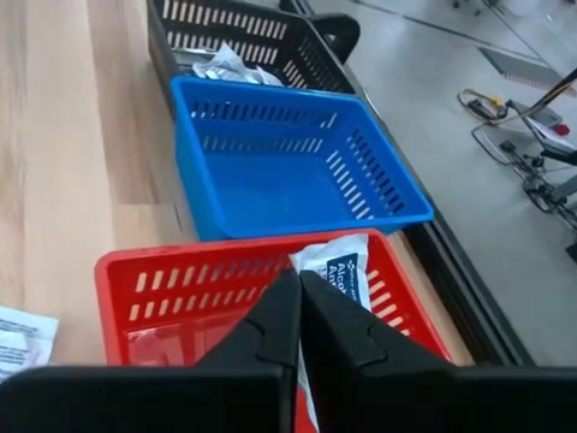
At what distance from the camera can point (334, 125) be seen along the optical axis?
315mm

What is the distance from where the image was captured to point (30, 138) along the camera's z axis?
0.226 meters

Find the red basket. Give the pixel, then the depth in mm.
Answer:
(200, 286), 186 mm

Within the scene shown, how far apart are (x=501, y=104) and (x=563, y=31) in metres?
1.629

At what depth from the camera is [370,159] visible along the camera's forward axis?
299mm

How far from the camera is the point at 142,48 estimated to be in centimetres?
32.5

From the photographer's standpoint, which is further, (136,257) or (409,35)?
(409,35)

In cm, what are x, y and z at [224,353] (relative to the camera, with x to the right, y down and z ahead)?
(-1.0, 2.2, 6.2)

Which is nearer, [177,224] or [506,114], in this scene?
[177,224]

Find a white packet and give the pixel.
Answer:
(337, 276)

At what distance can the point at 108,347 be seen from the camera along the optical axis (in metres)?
0.130

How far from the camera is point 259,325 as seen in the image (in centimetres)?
7.2

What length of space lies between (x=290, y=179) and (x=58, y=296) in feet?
0.593

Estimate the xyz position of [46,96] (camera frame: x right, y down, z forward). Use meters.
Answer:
(-0.162, -0.080, 0.249)

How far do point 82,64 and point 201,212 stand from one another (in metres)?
0.167

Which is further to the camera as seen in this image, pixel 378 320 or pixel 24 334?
pixel 24 334

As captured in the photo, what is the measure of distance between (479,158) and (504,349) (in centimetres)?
270.0

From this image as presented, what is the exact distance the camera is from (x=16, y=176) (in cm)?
20.8

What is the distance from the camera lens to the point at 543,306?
6.489 ft
